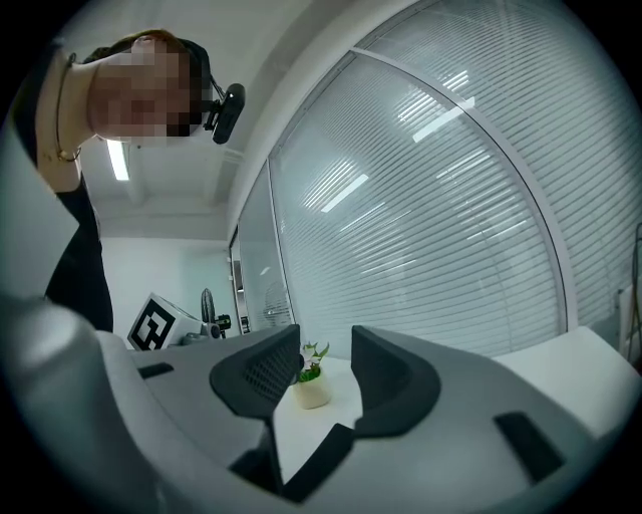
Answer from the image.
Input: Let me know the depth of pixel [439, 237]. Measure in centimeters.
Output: 35.5 cm
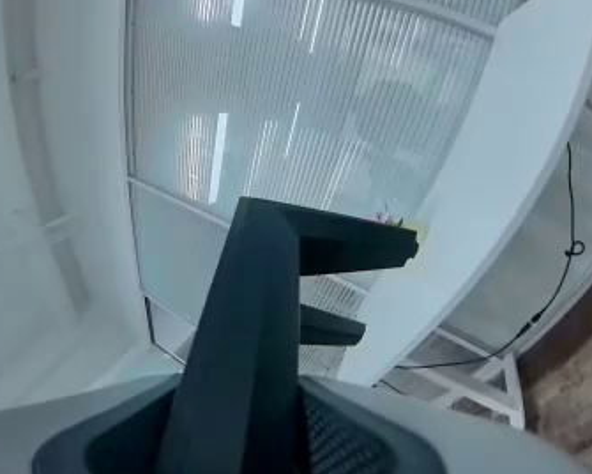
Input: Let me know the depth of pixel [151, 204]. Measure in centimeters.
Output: 147.6 cm
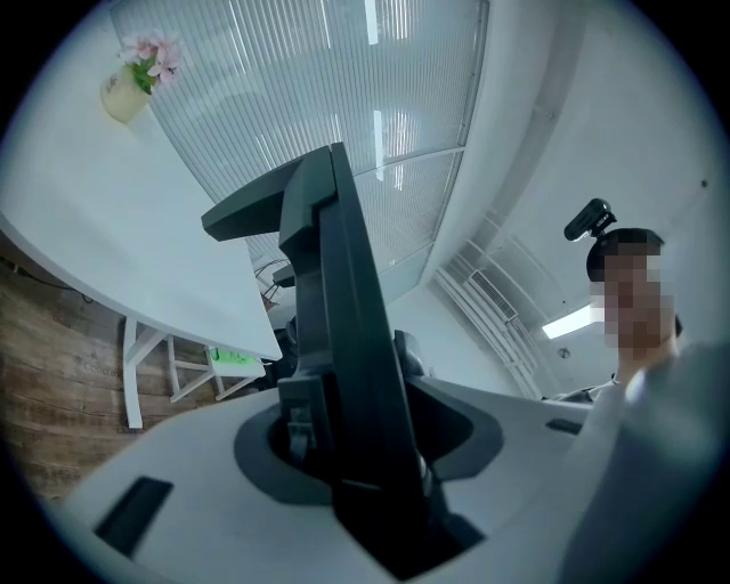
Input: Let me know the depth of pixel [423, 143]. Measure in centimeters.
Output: 79.9 cm
